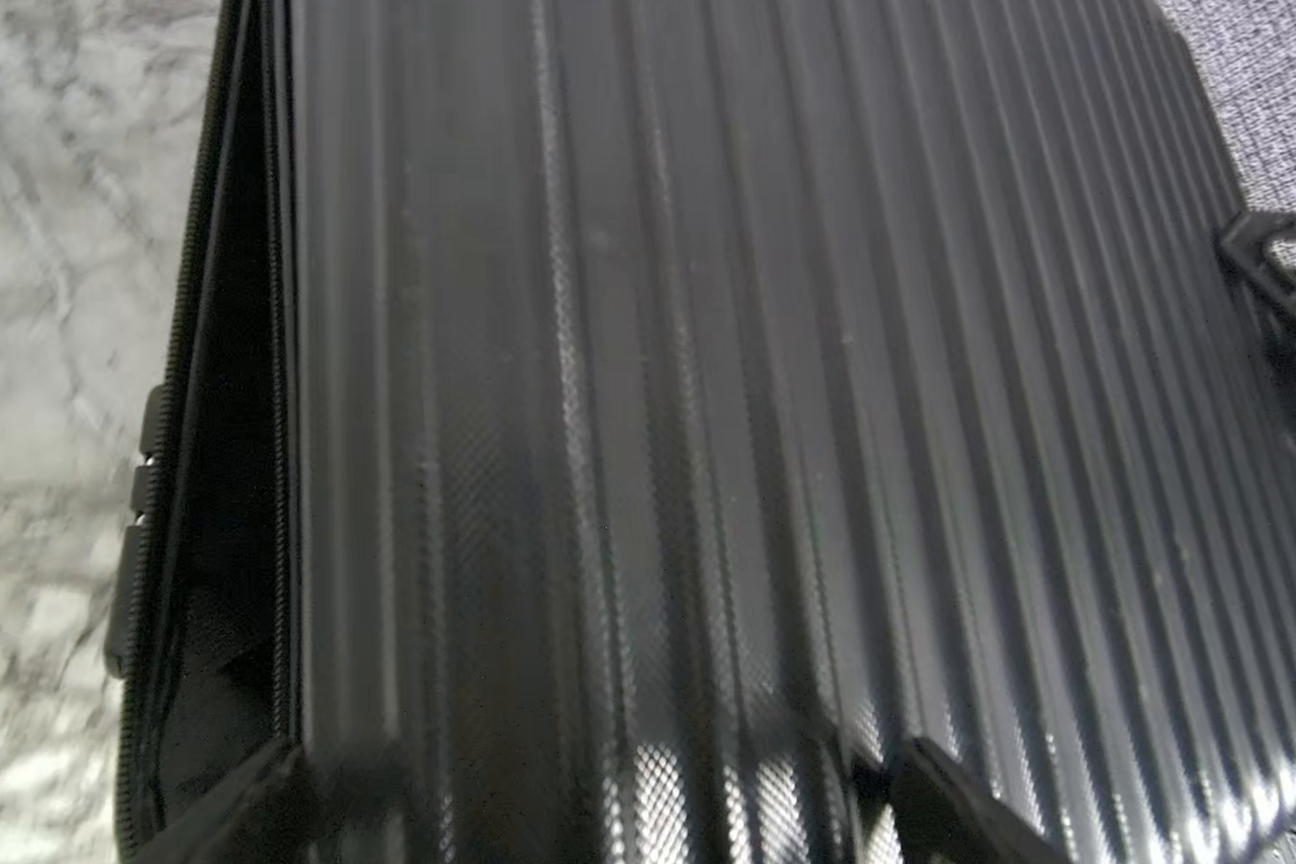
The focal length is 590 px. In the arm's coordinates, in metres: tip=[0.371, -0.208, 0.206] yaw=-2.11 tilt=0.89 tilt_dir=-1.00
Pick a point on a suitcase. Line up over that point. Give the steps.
Suitcase: at (733, 351)
Going straight down, the gripper lands at: (588, 766)
Gap right in the picture ≈ 0.014 m
Gap up in the picture ≈ 0.061 m
Picture right, in the arm's axes = (cos(yaw), sin(yaw)) = (cos(-2.11), sin(-2.11)) = (-0.513, -0.858)
Picture up, in the arm's axes = (-sin(yaw), cos(yaw)) = (0.858, -0.513)
Move = gap right * picture right + gap up * picture up = 0.014 * (-0.513, -0.858) + 0.061 * (0.858, -0.513) = (0.045, -0.043) m
Goal = tip + move = (0.371, -0.208) + (0.045, -0.043) = (0.416, -0.251) m
Length of the move = sqrt(0.045^2 + (-0.043)^2) = 0.062 m
Lined up before moving (within 0.02 m)? 0.062 >= 0.02, so no
